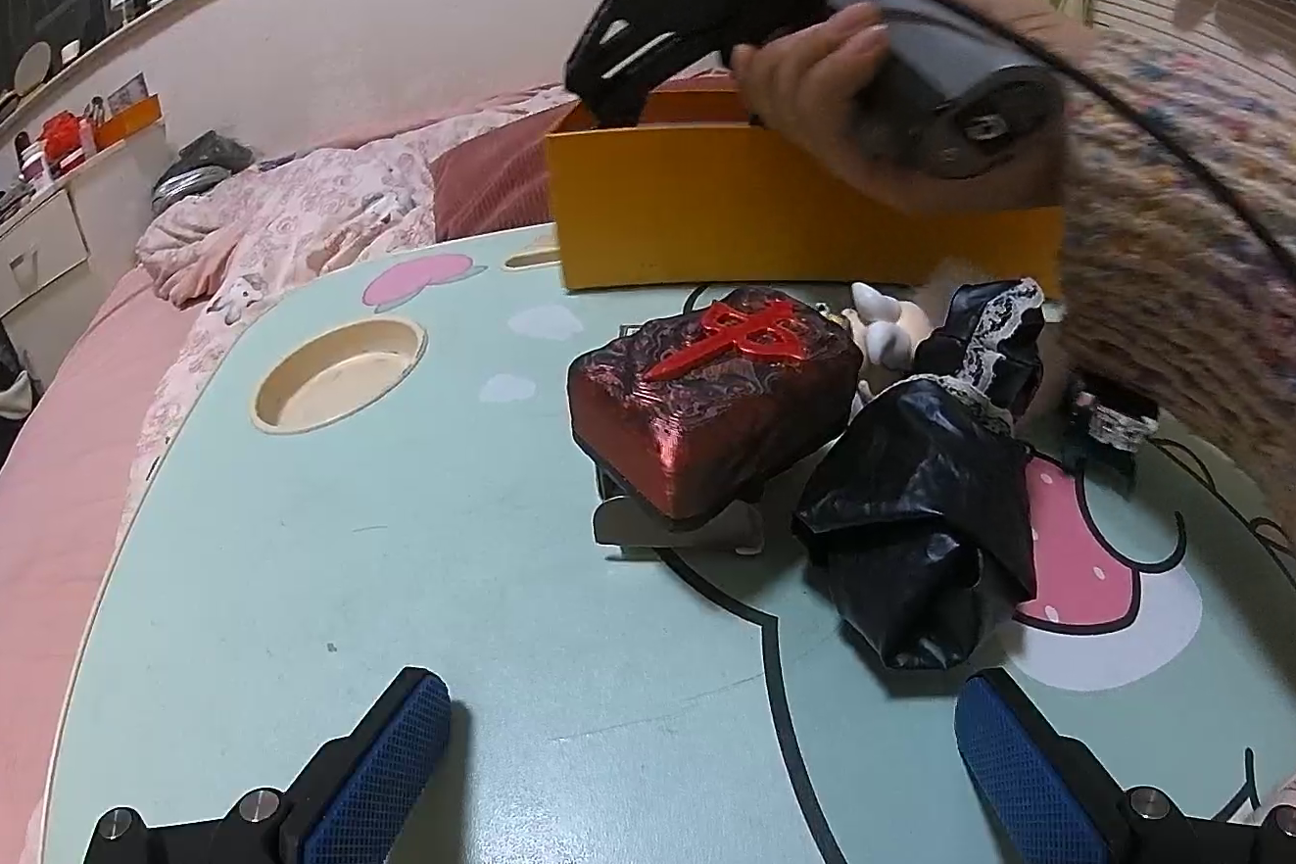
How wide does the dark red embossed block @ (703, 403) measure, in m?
Roughly 0.039 m.

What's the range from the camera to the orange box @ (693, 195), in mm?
Roughly 206 mm.

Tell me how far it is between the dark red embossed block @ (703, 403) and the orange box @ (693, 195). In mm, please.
Roughly 137 mm.

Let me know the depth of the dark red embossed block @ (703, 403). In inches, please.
Roughly 4.3 in.

